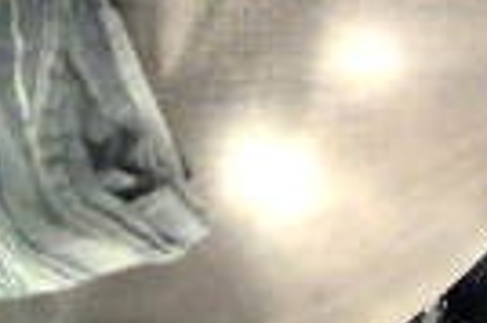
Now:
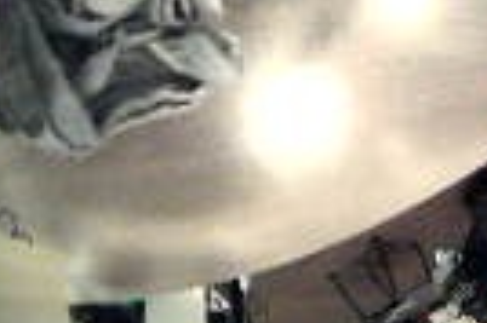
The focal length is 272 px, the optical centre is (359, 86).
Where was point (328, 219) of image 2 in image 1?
[407, 307]
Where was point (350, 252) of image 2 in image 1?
hidden
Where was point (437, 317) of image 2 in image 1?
out of view
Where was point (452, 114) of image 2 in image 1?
out of view
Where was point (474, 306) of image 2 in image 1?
out of view
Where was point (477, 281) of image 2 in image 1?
out of view
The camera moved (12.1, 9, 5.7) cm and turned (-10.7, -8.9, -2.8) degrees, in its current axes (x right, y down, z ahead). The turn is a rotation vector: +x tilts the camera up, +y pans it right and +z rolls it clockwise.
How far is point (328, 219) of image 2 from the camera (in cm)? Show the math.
Same point in image 1: (407, 307)
Lens distortion: too large to triangulate
Depth by eye ≈ 24.8 cm
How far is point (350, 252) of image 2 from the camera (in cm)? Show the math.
Same point in image 1: hidden, so can't triangulate
Depth by eye ≈ 166.7 cm
